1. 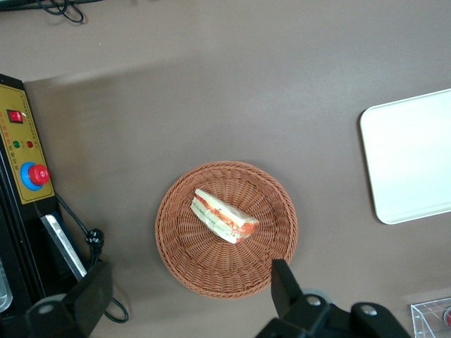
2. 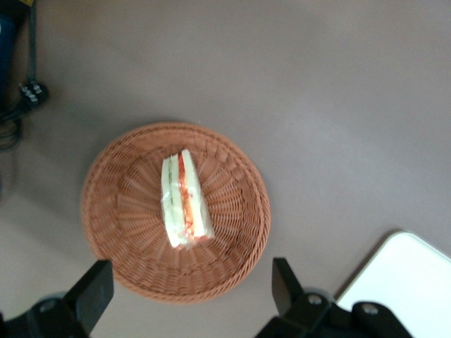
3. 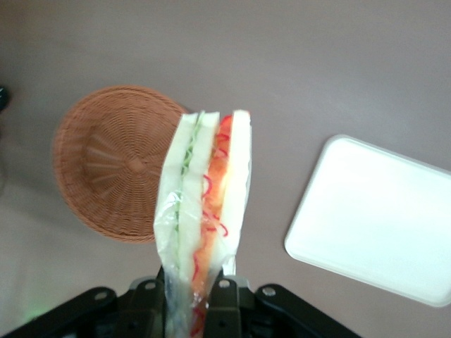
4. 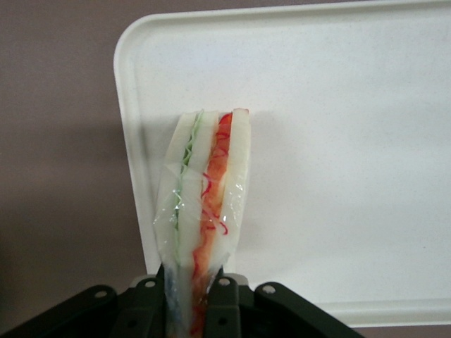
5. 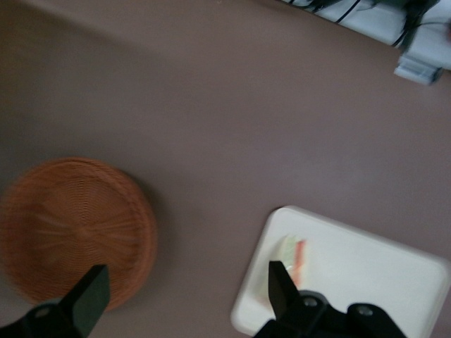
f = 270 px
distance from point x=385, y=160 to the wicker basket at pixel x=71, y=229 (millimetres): 633
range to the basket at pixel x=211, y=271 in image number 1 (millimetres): 612
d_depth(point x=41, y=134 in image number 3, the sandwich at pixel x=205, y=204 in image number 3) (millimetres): 418
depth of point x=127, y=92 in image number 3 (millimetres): 476
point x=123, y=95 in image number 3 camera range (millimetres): 482
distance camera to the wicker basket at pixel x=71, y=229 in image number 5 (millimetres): 542
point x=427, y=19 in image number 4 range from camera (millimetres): 185
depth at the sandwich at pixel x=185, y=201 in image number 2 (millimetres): 377
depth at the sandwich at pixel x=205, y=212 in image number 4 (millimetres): 120
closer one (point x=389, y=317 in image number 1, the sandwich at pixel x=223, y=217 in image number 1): point x=389, y=317 in image number 1
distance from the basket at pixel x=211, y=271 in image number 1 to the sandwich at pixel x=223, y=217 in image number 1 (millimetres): 172
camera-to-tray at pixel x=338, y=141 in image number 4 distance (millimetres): 210
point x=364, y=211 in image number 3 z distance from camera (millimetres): 542
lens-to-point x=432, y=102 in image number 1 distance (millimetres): 583
